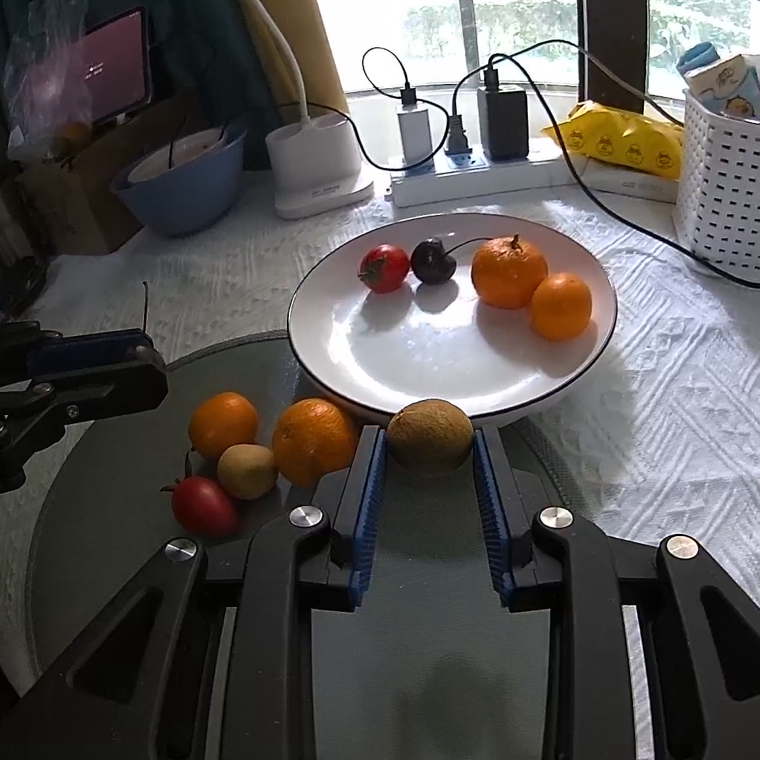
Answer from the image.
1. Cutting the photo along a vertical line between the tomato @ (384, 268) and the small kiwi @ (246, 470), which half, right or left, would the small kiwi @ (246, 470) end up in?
Left
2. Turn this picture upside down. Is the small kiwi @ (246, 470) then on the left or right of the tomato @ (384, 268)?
Right
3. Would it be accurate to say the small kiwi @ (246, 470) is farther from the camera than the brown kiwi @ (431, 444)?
Yes
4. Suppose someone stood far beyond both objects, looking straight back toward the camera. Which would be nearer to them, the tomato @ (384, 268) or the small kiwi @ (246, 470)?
The tomato
